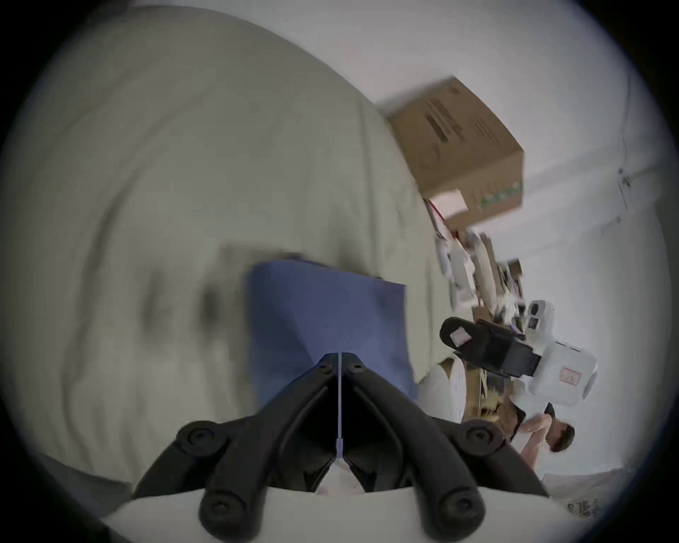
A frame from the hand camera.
Answer this for the image: the spot at (354, 151) closer to the camera than the spot at (278, 204)? Answer yes or no.
No.
Which one is deeper in the image, the spot at (509, 226) or the spot at (266, 174)? Answer in a sentence.
Of the spot at (266, 174) and the spot at (509, 226), the more distant from the viewpoint is the spot at (509, 226).
Estimate how far from the lens the spot at (350, 224) is. Answer in a sentence.
The camera sees the spot at (350, 224) at a depth of 29.8 cm.
does the spot at (210, 351) sit further than 20 cm away from the lens
Answer yes or no.
No.
For this image, determine the depth of the spot at (180, 343). Answer in a sentence.
In camera coordinates, the spot at (180, 343) has a depth of 11.1 cm.
